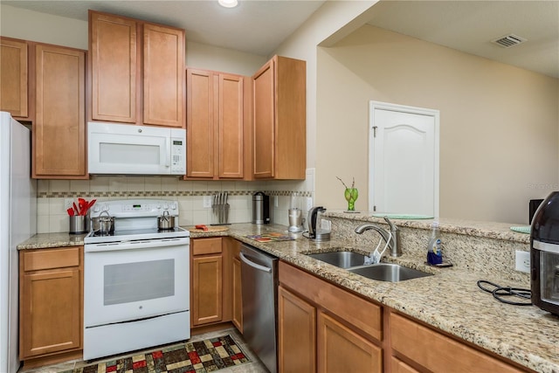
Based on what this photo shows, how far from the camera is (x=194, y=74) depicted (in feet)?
9.70

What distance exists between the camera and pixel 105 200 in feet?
9.50

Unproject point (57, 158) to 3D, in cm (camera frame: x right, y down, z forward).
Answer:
(-175, -22, 250)

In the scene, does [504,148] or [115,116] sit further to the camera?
[504,148]

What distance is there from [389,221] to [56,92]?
2654 millimetres

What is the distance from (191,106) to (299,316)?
2102 mm

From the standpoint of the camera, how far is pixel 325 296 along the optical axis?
149 centimetres

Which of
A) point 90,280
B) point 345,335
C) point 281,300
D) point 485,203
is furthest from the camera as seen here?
point 485,203

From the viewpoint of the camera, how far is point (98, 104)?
2555 mm

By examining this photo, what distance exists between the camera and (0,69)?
2.36 metres

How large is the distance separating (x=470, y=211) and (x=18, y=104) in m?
4.32

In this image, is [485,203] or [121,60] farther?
[485,203]

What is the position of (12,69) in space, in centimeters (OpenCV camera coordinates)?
(-200, -88, 239)

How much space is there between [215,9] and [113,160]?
1.50m

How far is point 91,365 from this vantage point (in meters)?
2.26

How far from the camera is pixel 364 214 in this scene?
2221 mm

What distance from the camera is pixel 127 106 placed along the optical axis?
266 centimetres

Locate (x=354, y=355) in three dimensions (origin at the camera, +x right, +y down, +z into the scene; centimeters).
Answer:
(31, 70, 132)

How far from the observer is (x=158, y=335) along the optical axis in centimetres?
246

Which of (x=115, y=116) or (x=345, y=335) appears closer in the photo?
(x=345, y=335)

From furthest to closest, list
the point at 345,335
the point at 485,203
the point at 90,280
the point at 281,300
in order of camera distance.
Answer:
the point at 485,203
the point at 90,280
the point at 281,300
the point at 345,335

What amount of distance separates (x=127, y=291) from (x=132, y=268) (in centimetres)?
17

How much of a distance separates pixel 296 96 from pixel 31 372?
284cm
